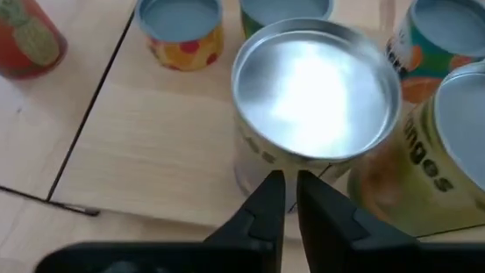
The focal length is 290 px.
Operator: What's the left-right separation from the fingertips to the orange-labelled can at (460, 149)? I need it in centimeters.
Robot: Right 6.1 cm
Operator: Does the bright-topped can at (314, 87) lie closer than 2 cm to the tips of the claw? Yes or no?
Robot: No
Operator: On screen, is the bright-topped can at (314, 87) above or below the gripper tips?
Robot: Above
